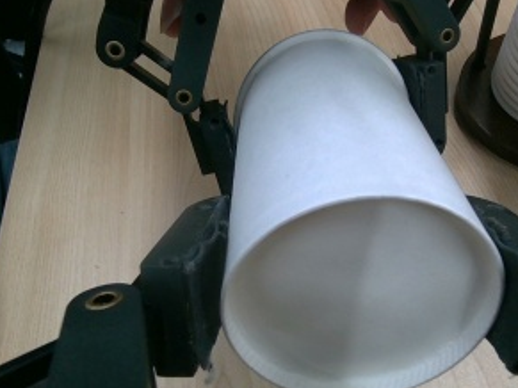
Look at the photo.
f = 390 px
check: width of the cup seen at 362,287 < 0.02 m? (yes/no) no
